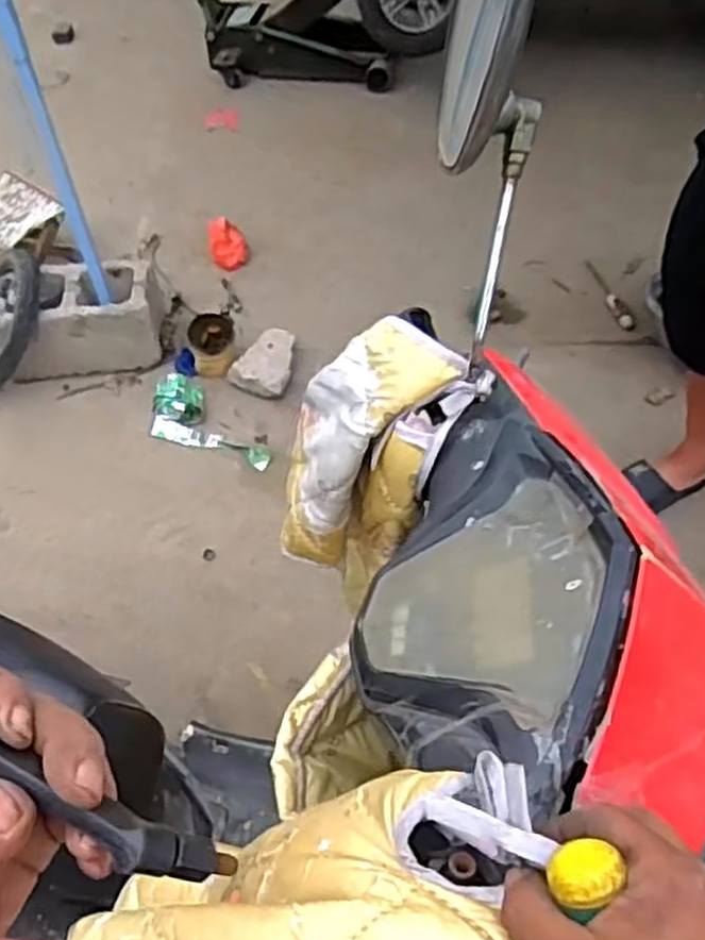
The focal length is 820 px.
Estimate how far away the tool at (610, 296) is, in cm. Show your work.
Edges: (587, 259), (632, 331)
Physical size across the view ≈ 17.2 cm
Size in the image = √((632 - 587)² + (331 - 259)²) = 85 px
Distance = focal length · physical size / size in the image = 820 · 17.2 / 85 = 165.9 cm
